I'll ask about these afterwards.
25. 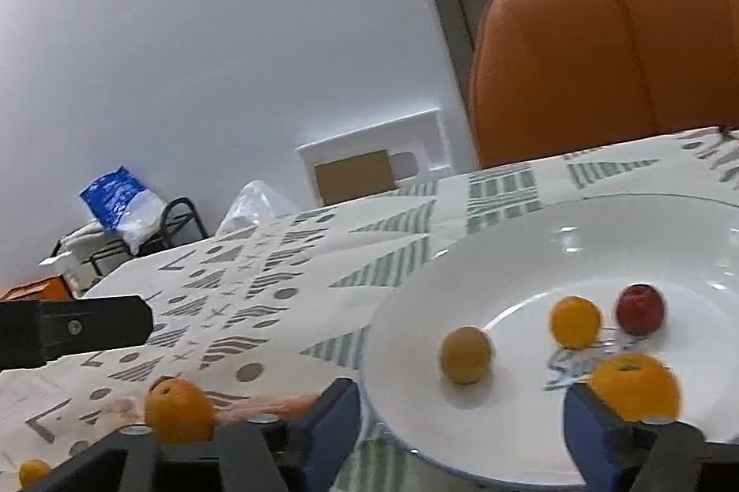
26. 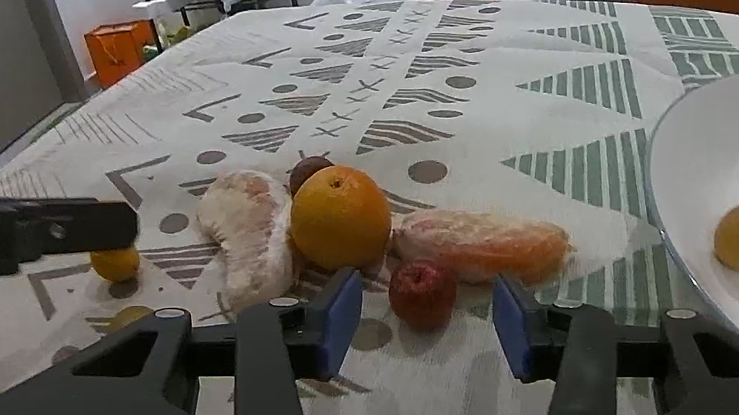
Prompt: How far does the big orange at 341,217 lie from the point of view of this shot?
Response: 0.199m

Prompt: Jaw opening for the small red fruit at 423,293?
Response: 0.024m

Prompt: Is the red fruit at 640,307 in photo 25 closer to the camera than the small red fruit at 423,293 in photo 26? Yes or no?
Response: No

